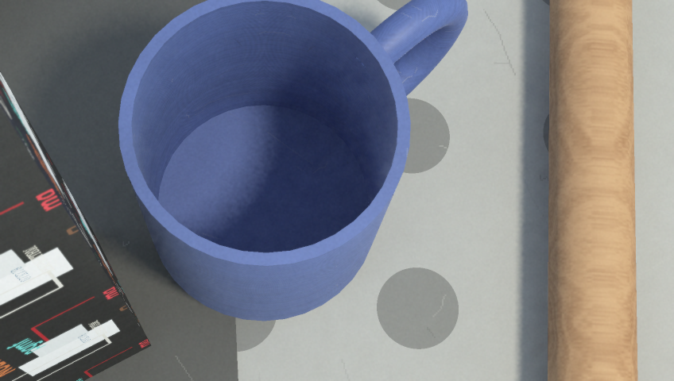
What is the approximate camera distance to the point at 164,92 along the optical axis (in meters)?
0.298

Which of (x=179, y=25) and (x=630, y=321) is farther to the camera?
(x=630, y=321)

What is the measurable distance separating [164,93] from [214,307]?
68 mm

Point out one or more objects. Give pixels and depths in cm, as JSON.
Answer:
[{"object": "mug", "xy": [274, 144], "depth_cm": 34.6}]

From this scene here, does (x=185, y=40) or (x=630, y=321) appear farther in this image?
(x=630, y=321)

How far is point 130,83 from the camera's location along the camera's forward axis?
270mm

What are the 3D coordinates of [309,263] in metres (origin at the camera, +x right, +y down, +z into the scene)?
(-0.006, 0.017, 0.266)

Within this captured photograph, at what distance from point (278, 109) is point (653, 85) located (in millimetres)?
118

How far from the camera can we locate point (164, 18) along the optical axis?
359mm

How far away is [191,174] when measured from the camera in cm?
34.2

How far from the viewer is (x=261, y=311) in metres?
0.320

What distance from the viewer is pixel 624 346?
12.50 inches

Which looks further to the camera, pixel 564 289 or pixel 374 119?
pixel 564 289

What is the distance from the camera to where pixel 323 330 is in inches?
13.28

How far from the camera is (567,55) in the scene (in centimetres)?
34.2

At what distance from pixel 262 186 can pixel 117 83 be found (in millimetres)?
55

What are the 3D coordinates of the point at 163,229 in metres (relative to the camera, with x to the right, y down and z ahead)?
(-0.040, 0.009, 0.266)

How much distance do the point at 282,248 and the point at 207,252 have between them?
0.078m
